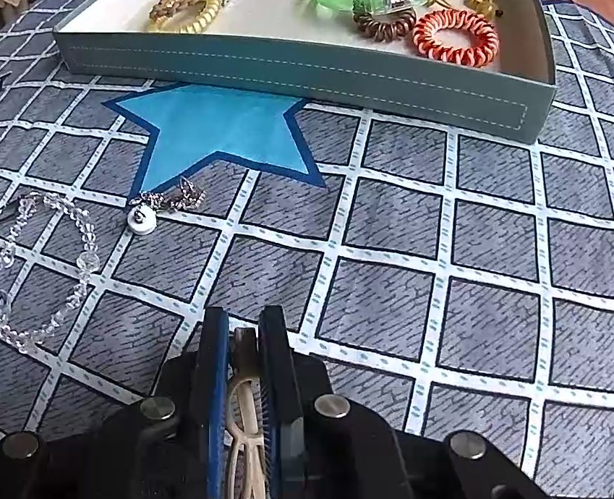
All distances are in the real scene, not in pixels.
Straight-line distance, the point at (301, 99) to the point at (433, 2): 13 centimetres.
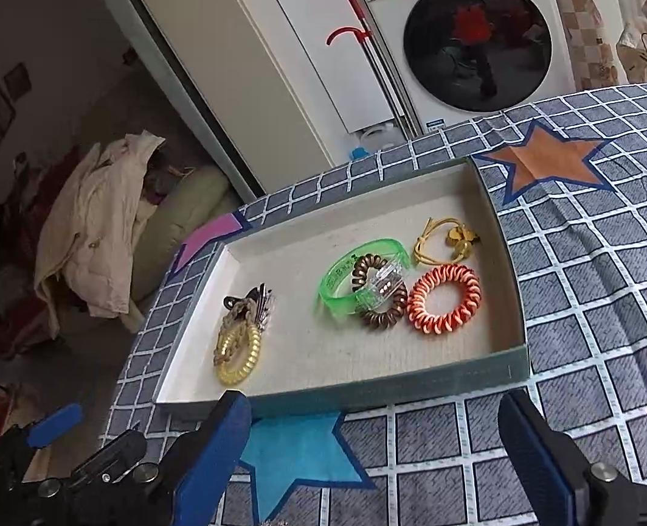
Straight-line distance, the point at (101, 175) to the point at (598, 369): 140 centimetres.
